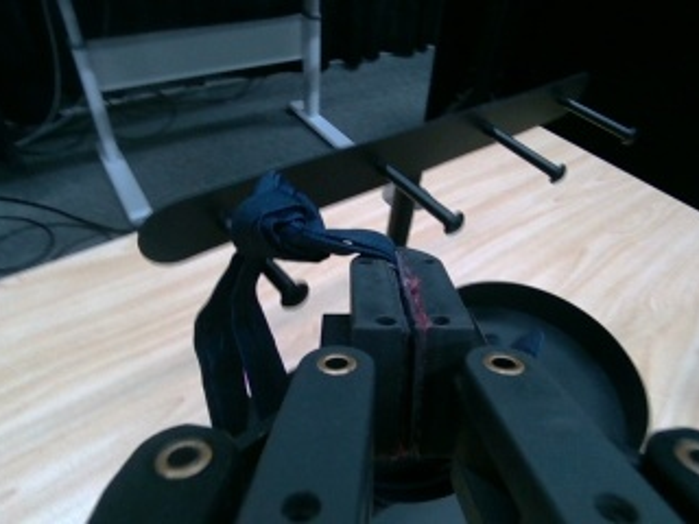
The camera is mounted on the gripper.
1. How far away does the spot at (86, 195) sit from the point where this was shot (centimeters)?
I'd say 142.5 cm.
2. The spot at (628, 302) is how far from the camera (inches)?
That's 15.6 in.
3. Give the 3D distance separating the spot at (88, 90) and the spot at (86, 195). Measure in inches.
Straight line: 12.0 in.
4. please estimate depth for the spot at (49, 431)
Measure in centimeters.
Around 28.4 cm.
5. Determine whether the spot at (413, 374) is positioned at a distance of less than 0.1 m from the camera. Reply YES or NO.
YES.
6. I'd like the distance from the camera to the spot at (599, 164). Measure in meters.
0.553 m.
